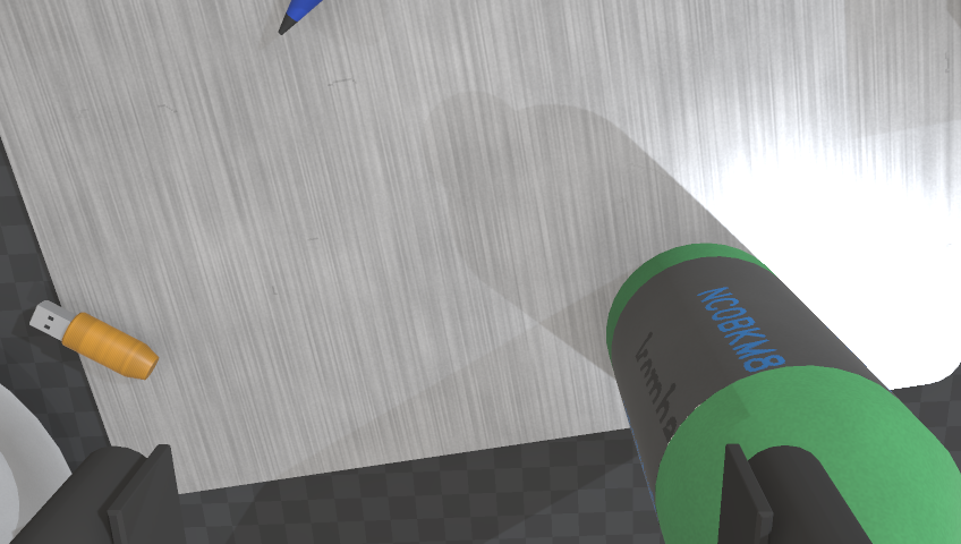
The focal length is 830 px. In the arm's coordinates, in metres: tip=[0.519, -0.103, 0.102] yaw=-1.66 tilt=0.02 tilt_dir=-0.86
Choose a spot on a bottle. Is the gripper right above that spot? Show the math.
Bottle: at (760, 389)
Going straight down, the gripper lands at: (477, 223)
Gap right in the image ~ 0.062 m
Gap up in the image ~ -0.011 m
Image right, in the arm's axes = (cos(yaw), sin(yaw)) = (cos(-1.66), sin(-1.66)) = (-0.089, -0.996)
Image up, in the arm's axes = (-sin(yaw), cos(yaw)) = (0.996, -0.089)
Move = gap right * image right + gap up * image up = 0.062 * (-0.089, -0.996) + (-0.011) * (0.996, -0.089) = (-0.016, -0.061) m
Target = tip + move = (0.519, -0.103) + (-0.016, -0.061) = (0.503, -0.164) m
Length of the move = sqrt((-0.016)**2 + (-0.061)**2) = 0.063 m
Lined up (within 0.02 m)? 0.063 >= 0.02, so no
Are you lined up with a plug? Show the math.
Plug: at (95, 340)
Going straight down, the gripper lands at: (477, 223)
Gap right in the image ~ -0.126 m
Gap up in the image ~ -0.035 m
Image right, in the arm's axes = (cos(yaw), sin(yaw)) = (cos(-1.66), sin(-1.66)) = (-0.089, -0.996)
Image up, in the arm's axes = (-sin(yaw), cos(yaw)) = (0.996, -0.089)
Move = gap right * image right + gap up * image up = -0.126 * (-0.089, -0.996) + (-0.035) * (0.996, -0.089) = (-0.024, 0.129) m
Target = tip + move = (0.519, -0.103) + (-0.024, 0.129) = (0.495, 0.026) m
Length of the move = sqrt((-0.024)**2 + 0.129**2) = 0.131 m
Lined up (within 0.02 m)? 0.131 >= 0.02, so no
